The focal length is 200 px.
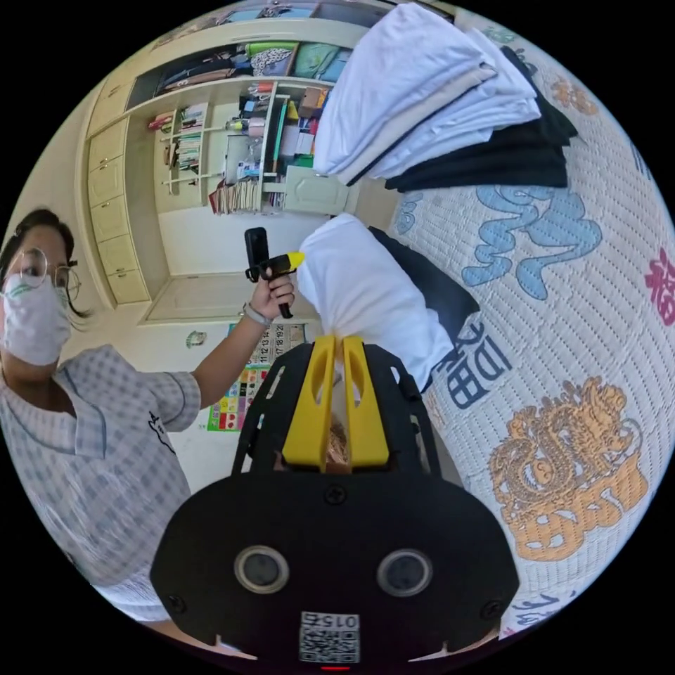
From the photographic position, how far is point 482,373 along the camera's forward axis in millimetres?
165

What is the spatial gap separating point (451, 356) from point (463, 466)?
12.7cm

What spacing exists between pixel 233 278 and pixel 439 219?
2300 millimetres

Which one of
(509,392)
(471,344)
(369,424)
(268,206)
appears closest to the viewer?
(369,424)

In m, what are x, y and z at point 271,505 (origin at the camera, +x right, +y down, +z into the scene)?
(-0.017, 0.044, 0.041)

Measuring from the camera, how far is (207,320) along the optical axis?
148.7 centimetres

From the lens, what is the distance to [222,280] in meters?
1.960

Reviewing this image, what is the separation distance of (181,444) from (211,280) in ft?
5.788

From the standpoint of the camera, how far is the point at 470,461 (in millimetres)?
160

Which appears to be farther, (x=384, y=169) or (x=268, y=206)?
(x=268, y=206)

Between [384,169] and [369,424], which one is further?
[384,169]

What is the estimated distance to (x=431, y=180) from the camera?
18.3cm

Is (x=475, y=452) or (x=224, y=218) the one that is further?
(x=224, y=218)

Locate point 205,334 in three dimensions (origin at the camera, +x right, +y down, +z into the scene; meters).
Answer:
(-1.065, -0.068, 1.405)

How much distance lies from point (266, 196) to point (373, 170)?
153.7 cm

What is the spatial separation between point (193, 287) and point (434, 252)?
2345 mm

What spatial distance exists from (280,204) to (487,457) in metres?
1.857

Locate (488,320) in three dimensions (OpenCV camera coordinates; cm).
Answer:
(14.9, -2.1, 16.0)

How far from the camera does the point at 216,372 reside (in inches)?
14.42

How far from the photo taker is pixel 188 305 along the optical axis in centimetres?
158.6

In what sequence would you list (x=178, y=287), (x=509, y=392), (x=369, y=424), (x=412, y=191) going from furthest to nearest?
(x=178, y=287) → (x=412, y=191) → (x=509, y=392) → (x=369, y=424)

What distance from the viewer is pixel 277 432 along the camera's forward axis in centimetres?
6.6

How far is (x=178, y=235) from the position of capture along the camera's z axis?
1.534 metres
